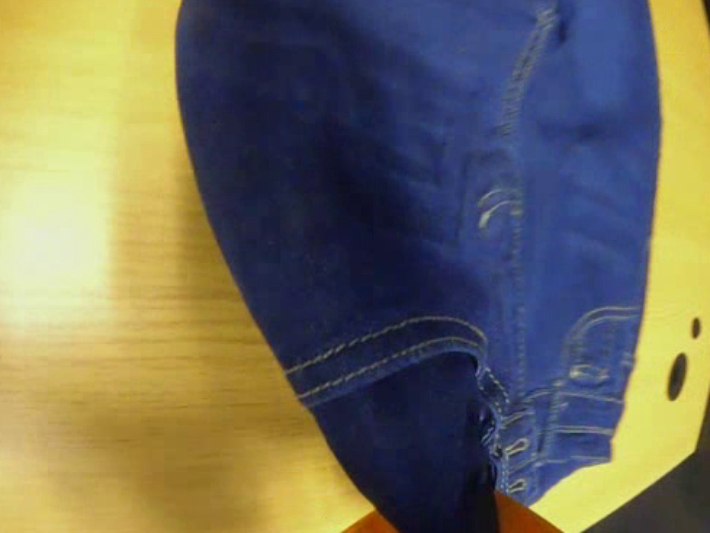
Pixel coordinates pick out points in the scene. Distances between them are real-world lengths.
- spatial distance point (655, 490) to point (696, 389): 20.6 centimetres
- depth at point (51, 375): 12.9 centimetres
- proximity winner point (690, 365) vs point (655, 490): point (690, 365)
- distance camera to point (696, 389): 41.5 centimetres
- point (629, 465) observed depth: 34.8 centimetres
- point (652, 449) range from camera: 37.1 centimetres
